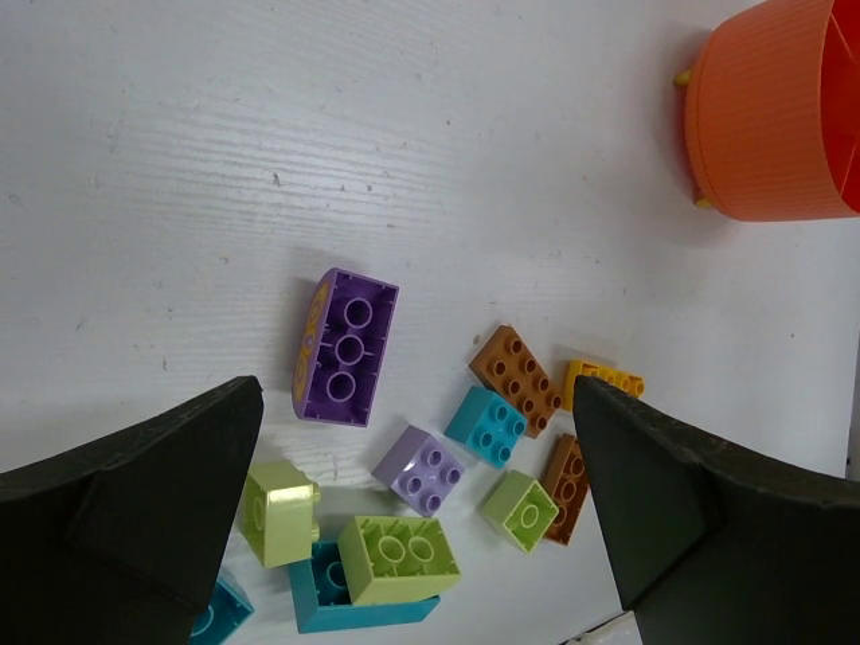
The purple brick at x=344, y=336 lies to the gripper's left.
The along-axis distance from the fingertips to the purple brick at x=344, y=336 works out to 5.6cm.
